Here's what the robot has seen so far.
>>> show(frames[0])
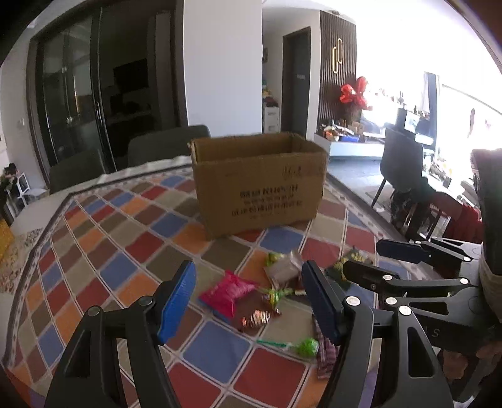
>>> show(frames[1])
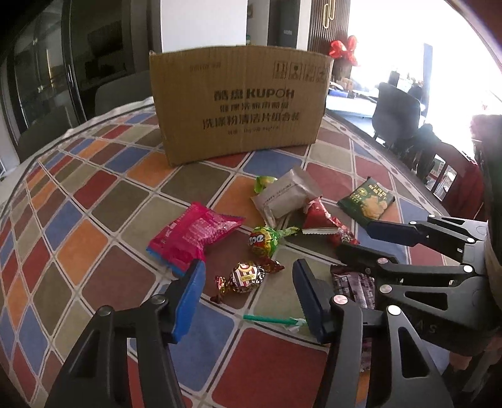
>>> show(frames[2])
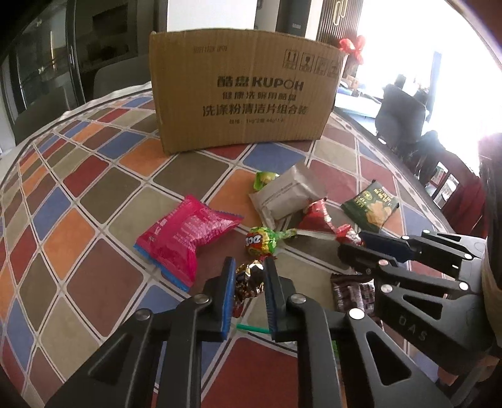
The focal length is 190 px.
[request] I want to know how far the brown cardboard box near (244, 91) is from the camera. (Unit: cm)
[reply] Maybe 17.8 centimeters.
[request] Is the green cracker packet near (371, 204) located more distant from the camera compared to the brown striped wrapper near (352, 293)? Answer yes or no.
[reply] yes
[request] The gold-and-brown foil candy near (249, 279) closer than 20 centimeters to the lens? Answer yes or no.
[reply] yes
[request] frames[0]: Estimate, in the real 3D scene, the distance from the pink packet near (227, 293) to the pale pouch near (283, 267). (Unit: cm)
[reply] Roughly 8.5 centimeters.
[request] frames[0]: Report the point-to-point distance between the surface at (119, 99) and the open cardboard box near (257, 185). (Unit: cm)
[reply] ~361.7 centimeters
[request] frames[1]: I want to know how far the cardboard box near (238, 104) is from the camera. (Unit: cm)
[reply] The camera is 19.9 centimeters from the cardboard box near (238, 104).
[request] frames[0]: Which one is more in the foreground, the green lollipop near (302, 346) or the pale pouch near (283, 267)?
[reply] Going with the green lollipop.
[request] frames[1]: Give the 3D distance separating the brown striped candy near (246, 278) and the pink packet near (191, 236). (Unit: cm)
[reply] My estimate is 5.2 centimeters.
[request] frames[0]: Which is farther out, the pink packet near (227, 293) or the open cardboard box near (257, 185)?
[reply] The open cardboard box lies farther out.
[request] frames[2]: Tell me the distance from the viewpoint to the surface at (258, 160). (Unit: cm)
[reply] Somewhere near 22.6 centimeters.
